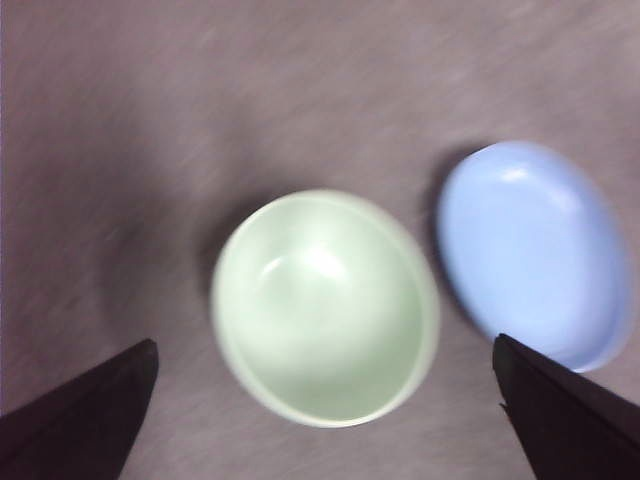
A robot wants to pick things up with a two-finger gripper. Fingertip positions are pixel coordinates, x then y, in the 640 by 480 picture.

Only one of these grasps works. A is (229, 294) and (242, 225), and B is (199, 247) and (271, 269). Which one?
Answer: B

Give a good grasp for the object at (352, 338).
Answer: [[315, 304], [319, 189]]

